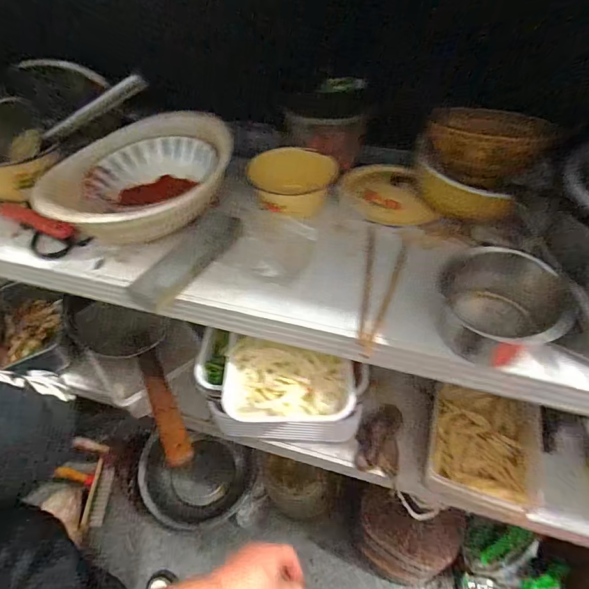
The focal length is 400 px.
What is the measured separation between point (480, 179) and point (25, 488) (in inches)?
27.59

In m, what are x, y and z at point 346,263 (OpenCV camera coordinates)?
(0.077, -0.046, 0.589)

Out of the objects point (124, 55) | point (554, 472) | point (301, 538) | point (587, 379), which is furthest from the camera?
point (301, 538)

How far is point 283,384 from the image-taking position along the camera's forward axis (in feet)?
2.058

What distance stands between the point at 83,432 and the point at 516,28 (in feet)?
5.033

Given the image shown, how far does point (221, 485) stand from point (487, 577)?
0.810m

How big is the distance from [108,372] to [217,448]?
2.027 feet

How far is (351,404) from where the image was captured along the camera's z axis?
0.600 m

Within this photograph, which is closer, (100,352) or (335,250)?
(335,250)

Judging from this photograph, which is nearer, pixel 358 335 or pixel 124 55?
pixel 358 335

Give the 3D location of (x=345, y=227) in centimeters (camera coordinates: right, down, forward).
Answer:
(8.1, -10.7, 63.4)

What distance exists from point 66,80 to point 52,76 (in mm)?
27

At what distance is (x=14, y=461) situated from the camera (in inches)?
15.14

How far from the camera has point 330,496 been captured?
1219 mm

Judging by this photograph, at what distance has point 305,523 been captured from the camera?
1.219m

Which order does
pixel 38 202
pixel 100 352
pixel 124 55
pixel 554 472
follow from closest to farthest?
pixel 38 202 → pixel 554 472 → pixel 100 352 → pixel 124 55

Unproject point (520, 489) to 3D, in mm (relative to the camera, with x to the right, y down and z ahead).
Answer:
(396, 341, 694)

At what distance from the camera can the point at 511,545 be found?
97.0cm

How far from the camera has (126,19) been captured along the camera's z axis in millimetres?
972

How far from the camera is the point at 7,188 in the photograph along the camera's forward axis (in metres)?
0.672

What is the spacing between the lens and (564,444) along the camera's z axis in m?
0.783

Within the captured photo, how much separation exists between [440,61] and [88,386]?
3.079 ft

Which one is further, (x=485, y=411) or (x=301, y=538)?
(x=301, y=538)
